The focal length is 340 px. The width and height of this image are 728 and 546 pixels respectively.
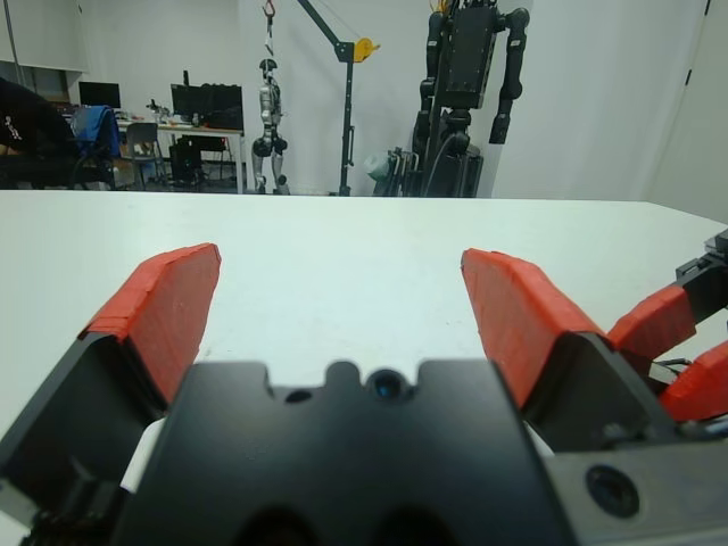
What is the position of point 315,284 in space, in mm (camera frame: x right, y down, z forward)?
(-25, -2, 299)

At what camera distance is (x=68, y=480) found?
5.8 cm

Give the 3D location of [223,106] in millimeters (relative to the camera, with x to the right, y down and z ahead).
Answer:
(-1068, -1607, 3036)

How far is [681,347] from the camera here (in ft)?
0.796

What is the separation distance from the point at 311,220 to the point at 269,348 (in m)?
0.302

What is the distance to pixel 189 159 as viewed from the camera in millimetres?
3150

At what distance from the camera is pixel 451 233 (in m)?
0.462

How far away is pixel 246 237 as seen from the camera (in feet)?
1.325

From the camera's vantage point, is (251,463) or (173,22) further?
(173,22)

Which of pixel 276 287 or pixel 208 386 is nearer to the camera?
pixel 208 386

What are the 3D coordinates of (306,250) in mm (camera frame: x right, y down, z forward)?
(-41, -40, 373)

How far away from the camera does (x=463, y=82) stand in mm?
1638

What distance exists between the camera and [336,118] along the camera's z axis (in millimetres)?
2891

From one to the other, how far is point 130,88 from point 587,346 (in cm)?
431.0

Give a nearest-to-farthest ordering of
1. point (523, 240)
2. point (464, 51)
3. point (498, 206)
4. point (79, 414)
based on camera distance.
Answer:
point (79, 414)
point (523, 240)
point (498, 206)
point (464, 51)

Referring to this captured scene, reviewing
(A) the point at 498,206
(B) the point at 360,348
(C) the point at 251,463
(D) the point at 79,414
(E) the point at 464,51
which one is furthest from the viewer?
(E) the point at 464,51

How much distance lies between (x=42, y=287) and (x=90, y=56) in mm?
4226

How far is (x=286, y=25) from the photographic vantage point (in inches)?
101.80

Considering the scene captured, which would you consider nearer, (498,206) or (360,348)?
(360,348)

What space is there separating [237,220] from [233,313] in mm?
250

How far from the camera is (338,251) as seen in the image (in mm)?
375

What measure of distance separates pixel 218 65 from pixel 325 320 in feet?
12.537

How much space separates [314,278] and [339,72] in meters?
2.974
